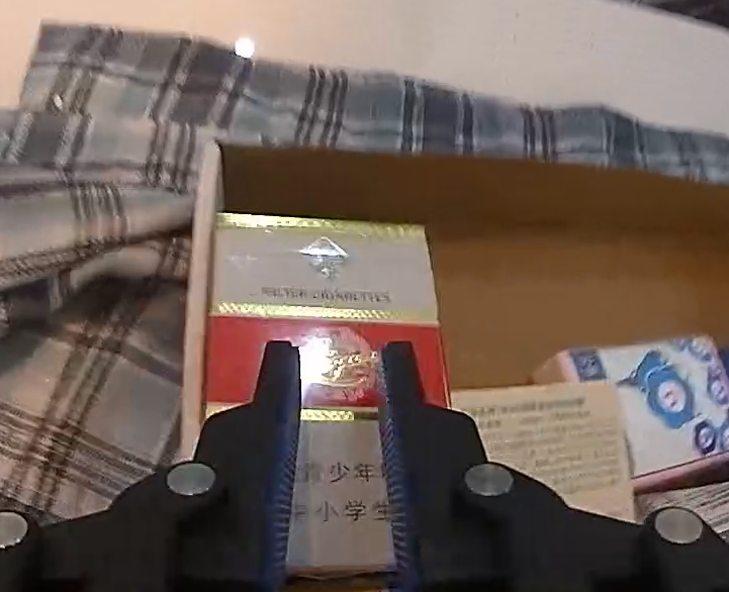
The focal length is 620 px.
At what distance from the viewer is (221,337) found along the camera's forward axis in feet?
0.480

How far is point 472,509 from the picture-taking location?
0.077 meters

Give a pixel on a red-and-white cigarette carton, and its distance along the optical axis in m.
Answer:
[324, 297], 0.154 m

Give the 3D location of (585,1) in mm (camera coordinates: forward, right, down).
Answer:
(326, 136, -172)

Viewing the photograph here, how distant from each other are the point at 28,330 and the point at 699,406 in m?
0.222

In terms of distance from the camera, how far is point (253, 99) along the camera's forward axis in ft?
0.760

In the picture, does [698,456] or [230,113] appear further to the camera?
[230,113]

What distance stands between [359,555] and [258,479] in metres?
0.063

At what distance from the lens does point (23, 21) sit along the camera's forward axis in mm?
225

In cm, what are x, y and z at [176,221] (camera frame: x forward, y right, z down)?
(19.2, -6.0, -2.3)

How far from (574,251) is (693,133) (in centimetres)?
13.8

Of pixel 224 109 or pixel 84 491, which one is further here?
pixel 224 109

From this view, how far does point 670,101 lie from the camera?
1.015 feet

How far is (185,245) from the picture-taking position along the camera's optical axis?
192 millimetres

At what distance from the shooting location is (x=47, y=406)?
17.1 cm

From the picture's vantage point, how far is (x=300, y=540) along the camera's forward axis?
0.132 m

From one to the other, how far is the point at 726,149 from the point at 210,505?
33.4 centimetres

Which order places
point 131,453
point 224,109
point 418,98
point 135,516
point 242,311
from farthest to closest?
point 418,98 → point 224,109 → point 131,453 → point 242,311 → point 135,516

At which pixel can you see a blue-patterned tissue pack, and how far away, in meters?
(672,398), 0.188 meters
